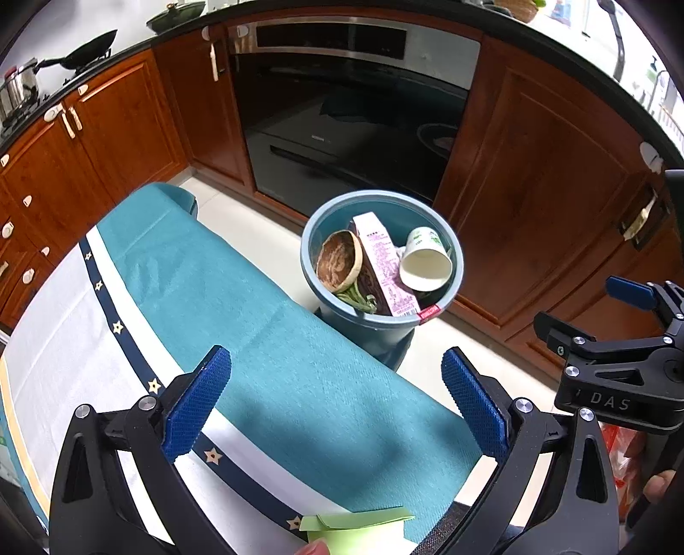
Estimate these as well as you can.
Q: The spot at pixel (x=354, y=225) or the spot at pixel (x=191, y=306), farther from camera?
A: The spot at pixel (x=354, y=225).
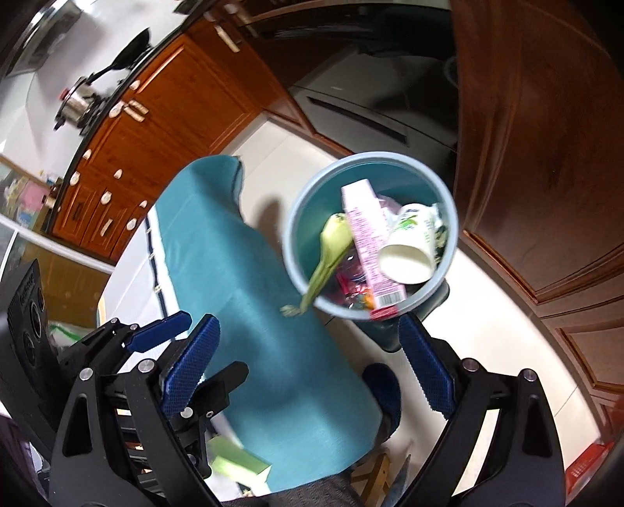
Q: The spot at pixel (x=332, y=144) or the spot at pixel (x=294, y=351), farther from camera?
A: The spot at pixel (x=332, y=144).
